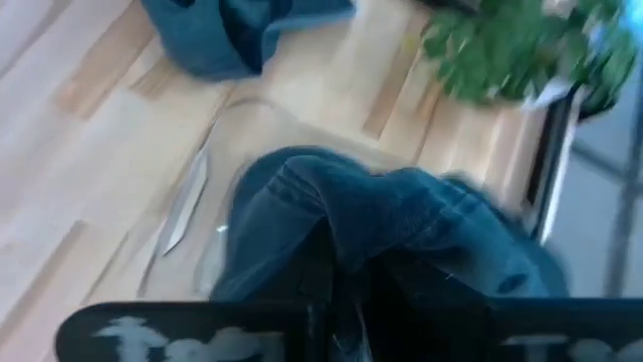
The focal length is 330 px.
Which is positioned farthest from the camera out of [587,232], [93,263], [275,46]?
[587,232]

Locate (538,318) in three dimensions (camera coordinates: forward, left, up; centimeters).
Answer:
(3.6, -2.4, -1.5)

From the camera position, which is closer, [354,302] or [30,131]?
[354,302]

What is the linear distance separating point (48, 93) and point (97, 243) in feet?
0.508

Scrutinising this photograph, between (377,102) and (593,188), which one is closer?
(377,102)

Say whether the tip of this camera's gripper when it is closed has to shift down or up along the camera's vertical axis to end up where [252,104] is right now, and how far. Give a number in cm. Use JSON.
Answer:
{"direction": "up", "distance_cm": 10.1}

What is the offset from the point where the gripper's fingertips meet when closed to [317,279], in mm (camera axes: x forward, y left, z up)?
(-43, 11, -1)

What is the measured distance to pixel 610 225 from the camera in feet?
4.437

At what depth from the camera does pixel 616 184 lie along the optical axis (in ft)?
4.618

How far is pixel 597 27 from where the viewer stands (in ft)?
0.959

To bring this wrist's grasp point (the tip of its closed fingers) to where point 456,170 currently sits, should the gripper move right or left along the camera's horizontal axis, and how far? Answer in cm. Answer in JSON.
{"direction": "right", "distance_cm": 14.6}

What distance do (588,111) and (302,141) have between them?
36.4cm

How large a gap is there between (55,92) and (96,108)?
4.0 centimetres

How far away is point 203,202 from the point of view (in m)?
0.315

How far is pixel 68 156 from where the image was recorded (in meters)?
0.301

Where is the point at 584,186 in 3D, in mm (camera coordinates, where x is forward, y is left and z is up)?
(1369, -1115, -20)

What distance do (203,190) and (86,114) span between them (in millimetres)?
134

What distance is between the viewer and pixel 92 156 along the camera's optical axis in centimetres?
30.5

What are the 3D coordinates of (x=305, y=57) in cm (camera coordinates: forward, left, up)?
(37.4, 1.7, 14.2)

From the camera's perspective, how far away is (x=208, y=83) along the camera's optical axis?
0.344m

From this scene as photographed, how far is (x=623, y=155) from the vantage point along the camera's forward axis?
1.448m

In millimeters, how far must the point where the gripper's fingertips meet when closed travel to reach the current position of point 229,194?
235

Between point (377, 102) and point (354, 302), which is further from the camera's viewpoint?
point (377, 102)

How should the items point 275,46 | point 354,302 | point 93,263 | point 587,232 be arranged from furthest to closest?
point 587,232 > point 275,46 > point 93,263 > point 354,302

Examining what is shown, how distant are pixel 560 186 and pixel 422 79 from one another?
0.690 ft

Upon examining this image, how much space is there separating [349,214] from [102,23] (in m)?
0.379

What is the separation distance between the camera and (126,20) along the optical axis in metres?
0.343
